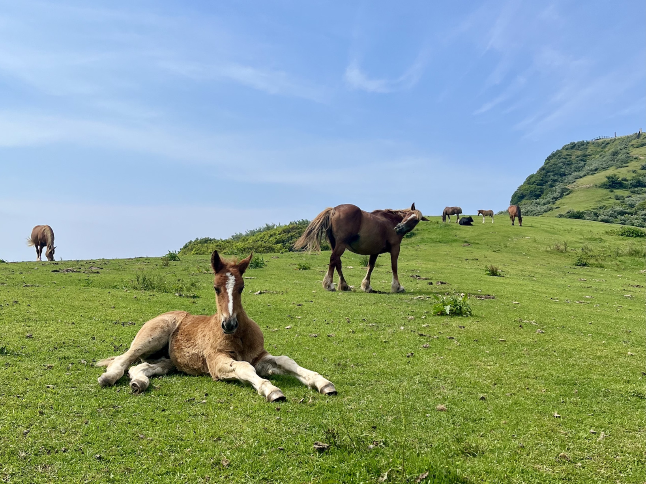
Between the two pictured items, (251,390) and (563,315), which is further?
(563,315)

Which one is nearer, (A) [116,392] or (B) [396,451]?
(B) [396,451]

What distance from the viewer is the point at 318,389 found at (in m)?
5.06

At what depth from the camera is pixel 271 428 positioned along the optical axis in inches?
159

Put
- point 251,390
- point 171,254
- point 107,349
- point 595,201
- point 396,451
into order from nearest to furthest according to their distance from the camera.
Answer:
point 396,451
point 251,390
point 107,349
point 171,254
point 595,201

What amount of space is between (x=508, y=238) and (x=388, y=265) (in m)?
14.4

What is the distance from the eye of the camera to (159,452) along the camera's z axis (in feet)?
12.0

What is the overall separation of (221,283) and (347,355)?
260cm

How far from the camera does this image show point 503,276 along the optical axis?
19.0 meters

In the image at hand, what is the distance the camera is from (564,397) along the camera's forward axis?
16.9 ft

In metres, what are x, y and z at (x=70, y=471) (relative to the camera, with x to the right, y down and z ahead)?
(-2.07, 1.88, 3.36)

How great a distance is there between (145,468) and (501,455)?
3101 mm

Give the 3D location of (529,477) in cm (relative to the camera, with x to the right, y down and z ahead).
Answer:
(170, 194, 338)

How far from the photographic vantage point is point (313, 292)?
43.2 feet

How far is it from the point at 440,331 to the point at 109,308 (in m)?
7.52

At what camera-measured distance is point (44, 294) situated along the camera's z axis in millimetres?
10547

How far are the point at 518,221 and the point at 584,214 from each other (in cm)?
2161

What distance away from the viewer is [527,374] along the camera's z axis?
601cm

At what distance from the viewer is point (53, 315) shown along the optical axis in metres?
8.54

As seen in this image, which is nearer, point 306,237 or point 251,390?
point 251,390

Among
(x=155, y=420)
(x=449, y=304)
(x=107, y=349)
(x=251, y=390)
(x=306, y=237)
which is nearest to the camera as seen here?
(x=155, y=420)

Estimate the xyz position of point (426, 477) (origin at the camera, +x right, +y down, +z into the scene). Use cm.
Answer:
(81, 186, 324)

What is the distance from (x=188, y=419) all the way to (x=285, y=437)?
1134 mm
